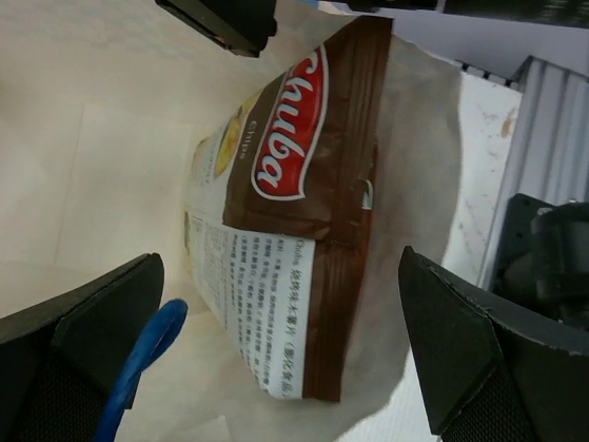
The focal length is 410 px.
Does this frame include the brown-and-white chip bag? yes
